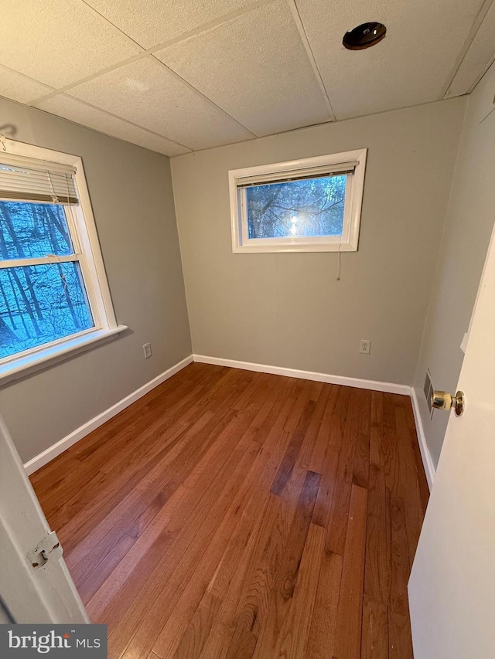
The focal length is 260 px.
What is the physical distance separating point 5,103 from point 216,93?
112 cm

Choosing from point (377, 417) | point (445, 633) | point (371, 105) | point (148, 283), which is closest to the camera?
point (445, 633)

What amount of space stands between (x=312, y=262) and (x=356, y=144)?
33.7 inches

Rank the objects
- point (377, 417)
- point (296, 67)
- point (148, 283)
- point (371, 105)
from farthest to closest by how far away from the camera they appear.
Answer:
point (148, 283) → point (377, 417) → point (371, 105) → point (296, 67)

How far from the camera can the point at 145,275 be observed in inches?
90.6

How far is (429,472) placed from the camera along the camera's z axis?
4.78 ft

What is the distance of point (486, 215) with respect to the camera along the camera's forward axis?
115 centimetres

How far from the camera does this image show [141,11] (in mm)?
903

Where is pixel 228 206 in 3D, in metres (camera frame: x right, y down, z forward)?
(-0.17, -1.12, 2.34)

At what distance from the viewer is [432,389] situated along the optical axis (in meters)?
1.62

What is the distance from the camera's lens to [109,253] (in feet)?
6.49

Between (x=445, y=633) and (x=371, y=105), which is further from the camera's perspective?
(x=371, y=105)

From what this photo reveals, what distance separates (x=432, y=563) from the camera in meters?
0.76

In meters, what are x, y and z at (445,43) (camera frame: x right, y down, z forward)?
(0.85, -1.22, 1.10)

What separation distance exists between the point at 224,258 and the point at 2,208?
1574mm

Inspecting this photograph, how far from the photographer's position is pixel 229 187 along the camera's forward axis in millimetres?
2283

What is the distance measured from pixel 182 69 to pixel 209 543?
222cm

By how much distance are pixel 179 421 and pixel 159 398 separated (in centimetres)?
42

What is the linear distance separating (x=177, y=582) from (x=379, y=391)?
1.98 meters

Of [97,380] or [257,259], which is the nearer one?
[97,380]

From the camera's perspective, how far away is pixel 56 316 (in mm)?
1795

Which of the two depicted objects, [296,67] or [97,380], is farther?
[97,380]

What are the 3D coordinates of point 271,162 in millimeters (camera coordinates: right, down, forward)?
(197, -1349, 2086)
